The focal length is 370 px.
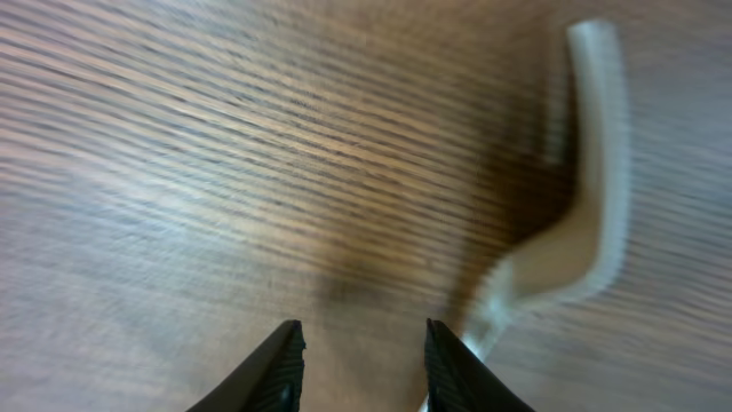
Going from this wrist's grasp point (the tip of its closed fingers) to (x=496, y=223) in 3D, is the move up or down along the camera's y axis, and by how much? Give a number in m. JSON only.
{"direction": "up", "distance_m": 0.029}

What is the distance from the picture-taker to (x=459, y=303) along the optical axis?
10.9 cm

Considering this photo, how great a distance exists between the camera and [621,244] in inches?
3.87

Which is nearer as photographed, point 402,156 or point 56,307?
point 402,156

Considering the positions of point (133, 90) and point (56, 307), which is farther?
point (56, 307)

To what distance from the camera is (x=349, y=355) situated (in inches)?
4.70

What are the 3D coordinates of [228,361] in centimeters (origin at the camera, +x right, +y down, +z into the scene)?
(-4.6, 5.1, 12.2)

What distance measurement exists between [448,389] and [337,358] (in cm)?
5.8

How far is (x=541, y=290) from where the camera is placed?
4.13 inches

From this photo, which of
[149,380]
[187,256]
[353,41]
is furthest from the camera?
[149,380]

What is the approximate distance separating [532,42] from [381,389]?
0.370 feet

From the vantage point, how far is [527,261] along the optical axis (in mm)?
101

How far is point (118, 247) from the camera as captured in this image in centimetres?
10.3

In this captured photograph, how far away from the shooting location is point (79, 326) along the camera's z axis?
0.117 meters

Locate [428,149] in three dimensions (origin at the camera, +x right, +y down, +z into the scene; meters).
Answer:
(0.015, -0.014, 0.087)

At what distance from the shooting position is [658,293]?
106mm

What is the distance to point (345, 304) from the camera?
11.0 cm

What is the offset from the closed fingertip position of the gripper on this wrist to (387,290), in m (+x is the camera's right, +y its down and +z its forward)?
(0.007, -0.010, 0.012)

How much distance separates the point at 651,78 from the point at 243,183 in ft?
0.314

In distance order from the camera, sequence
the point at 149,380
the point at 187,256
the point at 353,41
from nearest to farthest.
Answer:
the point at 353,41
the point at 187,256
the point at 149,380

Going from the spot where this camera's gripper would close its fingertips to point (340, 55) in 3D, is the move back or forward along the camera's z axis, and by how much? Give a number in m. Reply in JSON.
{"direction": "back", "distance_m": 0.017}

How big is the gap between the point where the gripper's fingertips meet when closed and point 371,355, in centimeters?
2.8

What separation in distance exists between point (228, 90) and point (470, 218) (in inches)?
2.59

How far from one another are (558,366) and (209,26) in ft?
0.453

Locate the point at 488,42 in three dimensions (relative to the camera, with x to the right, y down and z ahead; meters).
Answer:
(0.025, -0.034, 0.077)

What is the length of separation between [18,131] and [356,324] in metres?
0.100

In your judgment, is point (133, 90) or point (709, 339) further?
point (709, 339)
